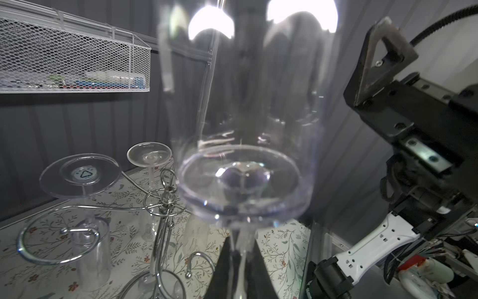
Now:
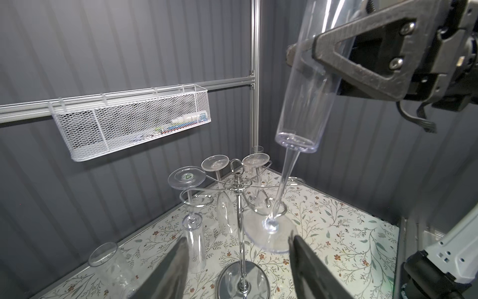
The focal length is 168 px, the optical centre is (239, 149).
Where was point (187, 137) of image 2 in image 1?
[111, 103]
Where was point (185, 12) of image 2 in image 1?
out of view
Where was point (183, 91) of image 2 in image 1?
[113, 36]
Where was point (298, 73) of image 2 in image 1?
moved
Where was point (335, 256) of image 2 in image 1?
hidden
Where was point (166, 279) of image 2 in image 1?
on the gripper
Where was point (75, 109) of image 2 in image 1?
out of view
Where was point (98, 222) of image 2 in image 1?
out of view
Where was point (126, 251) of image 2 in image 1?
out of view
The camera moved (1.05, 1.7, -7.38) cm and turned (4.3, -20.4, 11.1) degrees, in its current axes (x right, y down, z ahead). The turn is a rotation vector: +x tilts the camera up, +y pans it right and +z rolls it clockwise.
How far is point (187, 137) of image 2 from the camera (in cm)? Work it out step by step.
In image 1: (111, 103)
Lens distortion: small
With the camera's turn undone = (111, 103) rotated by (-4.3, 20.4, -11.1) degrees = (185, 139)
Disparity in x = 185 - 187 = -2 px, too small to triangulate
Estimated depth ≈ 72.0 cm
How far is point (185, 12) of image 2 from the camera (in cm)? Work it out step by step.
In image 1: out of view, so can't triangulate
Estimated depth ≈ 57.2 cm
